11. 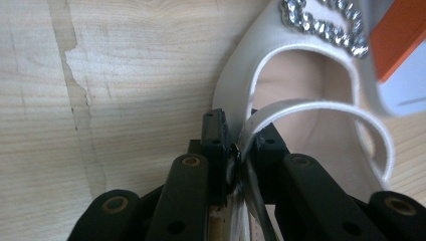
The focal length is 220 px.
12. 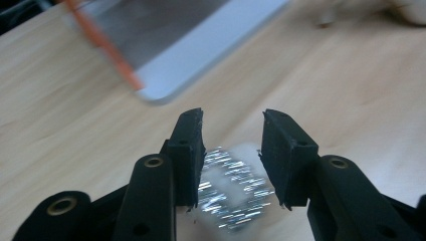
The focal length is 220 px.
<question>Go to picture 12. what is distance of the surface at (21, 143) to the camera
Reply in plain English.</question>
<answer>23.6 centimeters or so.</answer>
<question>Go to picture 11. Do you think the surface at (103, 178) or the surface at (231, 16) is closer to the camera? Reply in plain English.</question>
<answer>The surface at (103, 178) is closer to the camera.</answer>
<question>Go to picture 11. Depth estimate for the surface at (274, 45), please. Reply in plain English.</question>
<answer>Depth: 12.7 centimeters.</answer>
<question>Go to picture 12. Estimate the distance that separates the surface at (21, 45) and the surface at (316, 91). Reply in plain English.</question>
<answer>My estimate is 41.6 centimeters.</answer>
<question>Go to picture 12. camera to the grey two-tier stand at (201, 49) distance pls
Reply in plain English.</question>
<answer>26.0 centimeters.</answer>
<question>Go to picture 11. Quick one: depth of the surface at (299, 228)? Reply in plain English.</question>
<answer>It's 6.1 centimeters away.</answer>
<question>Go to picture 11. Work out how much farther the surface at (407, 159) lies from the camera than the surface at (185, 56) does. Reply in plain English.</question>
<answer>It's 5.2 centimeters farther away.</answer>
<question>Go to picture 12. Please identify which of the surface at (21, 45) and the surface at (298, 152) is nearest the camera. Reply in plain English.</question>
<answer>Going with the surface at (298, 152).</answer>
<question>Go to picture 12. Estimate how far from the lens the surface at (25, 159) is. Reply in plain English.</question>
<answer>The surface at (25, 159) sits about 22.6 centimeters away.</answer>
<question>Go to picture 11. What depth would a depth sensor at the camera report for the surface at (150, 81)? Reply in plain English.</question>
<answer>Roughly 12.9 centimeters from the viewpoint.</answer>
